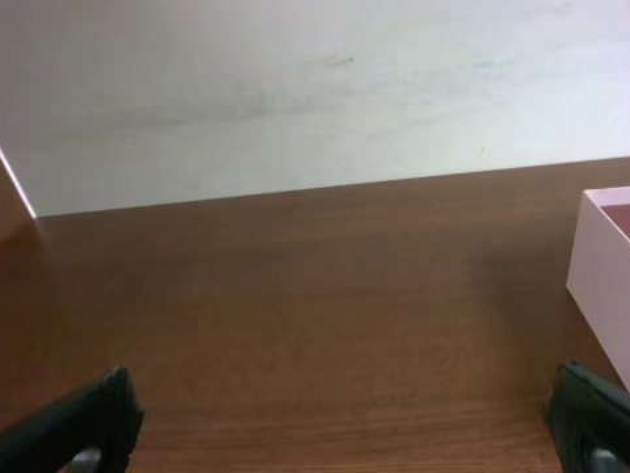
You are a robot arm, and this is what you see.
Q: Compare the depth of the spot at pixel (29, 34) and the spot at pixel (404, 281). Which is farther?
A: spot at pixel (29, 34)
Q: Compare the depth of the spot at pixel (20, 337) and the spot at pixel (306, 34). Which is farther?
A: spot at pixel (306, 34)
Q: Compare the depth of the spot at pixel (171, 213) and the spot at pixel (356, 250). Which is farther?
A: spot at pixel (171, 213)
Q: What's the distance to the spot at pixel (127, 415) from the camera position? (Unit: centimeters) Leave out the unit.
A: 9.5
